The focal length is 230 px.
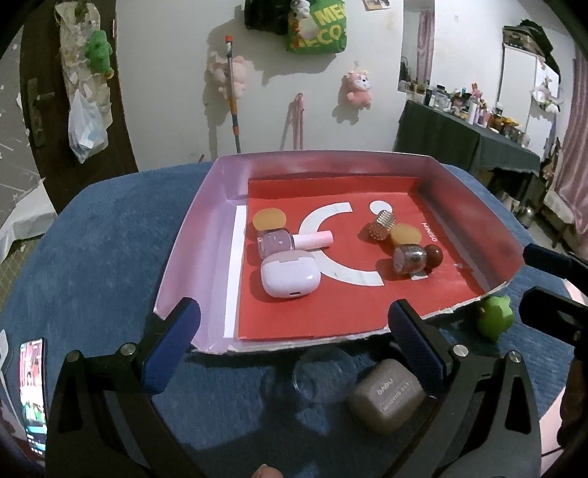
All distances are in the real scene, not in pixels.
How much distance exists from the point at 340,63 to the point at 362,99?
264mm

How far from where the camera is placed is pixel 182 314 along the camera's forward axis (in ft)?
0.30

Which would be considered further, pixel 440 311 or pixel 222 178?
pixel 222 178

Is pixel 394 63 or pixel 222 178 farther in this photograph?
pixel 394 63

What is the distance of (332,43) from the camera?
2.806 ft

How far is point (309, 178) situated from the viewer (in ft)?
1.00

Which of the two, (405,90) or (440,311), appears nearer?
(440,311)

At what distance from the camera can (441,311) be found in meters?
0.14

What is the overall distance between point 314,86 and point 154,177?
1153mm

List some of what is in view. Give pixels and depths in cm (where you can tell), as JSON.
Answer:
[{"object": "pink nail polish bottle", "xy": [279, 241], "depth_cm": 22.6}, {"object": "taupe case", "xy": [386, 400], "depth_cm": 11.6}, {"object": "pink box lid", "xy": [191, 236], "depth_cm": 18.1}, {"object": "phone", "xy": [33, 392]}, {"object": "gold studded cube", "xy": [383, 221], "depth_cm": 24.7}, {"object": "white earbud case", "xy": [289, 275], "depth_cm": 19.0}]

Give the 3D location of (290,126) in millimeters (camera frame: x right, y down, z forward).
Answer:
(-19, -684, 1285)

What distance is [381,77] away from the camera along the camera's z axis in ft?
3.73

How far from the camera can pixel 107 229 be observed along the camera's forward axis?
26.7 cm

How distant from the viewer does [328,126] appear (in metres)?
1.32

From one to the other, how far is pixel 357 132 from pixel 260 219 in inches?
55.31

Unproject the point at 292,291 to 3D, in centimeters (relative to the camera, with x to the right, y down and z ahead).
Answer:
(-0.1, 4.4, 18.6)

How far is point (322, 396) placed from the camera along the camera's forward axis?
0.14m

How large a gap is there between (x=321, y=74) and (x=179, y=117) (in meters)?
0.87
